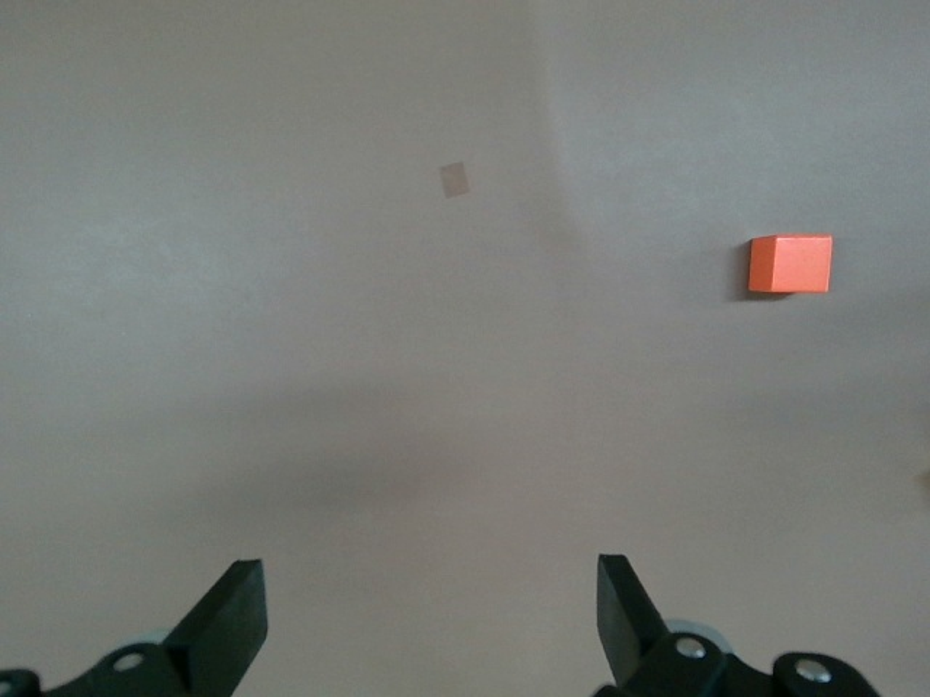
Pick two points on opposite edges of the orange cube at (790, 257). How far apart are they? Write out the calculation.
True span ~ 5.1 cm
Edges: (790, 234), (790, 294)
Span in the image = 294 - 234 = 60 px
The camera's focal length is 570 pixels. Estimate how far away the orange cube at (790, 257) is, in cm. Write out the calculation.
Distance = focal length * true span / span in the image = 570 * 5.1 / 60 = 48.5 cm
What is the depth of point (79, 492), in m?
0.602
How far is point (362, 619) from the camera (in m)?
0.606
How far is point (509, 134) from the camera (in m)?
0.523
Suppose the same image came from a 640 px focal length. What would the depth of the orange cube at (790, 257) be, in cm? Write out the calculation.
Distance = focal length * true span / span in the image = 640 * 5.1 / 60 = 54.4 cm
